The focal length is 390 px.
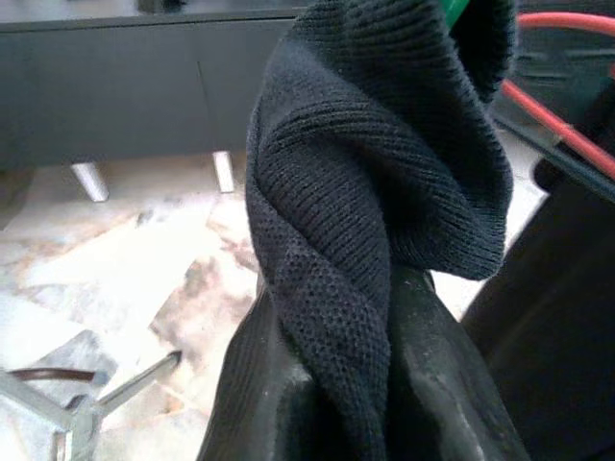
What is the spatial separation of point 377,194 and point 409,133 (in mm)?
11

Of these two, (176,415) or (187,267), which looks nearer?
(176,415)

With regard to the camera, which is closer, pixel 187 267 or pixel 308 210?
pixel 308 210

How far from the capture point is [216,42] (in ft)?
2.668

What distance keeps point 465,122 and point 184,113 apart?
933mm

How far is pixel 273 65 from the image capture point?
8.0 centimetres

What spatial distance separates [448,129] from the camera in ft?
0.209

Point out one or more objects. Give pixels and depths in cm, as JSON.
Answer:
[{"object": "black cloth", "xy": [375, 221], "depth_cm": 6.2}]

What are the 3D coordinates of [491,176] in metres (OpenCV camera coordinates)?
(0.031, -0.009, 0.067)

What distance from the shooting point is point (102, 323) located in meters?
0.902

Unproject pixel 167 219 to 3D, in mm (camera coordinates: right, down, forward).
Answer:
(-404, -30, 1112)

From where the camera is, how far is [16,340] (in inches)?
34.55

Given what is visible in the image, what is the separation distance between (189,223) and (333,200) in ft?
3.596

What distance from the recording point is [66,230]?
109.2 centimetres

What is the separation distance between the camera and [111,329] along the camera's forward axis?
890 millimetres

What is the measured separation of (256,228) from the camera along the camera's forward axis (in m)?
0.067

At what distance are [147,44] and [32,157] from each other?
419 mm

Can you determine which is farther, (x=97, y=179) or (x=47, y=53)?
(x=97, y=179)
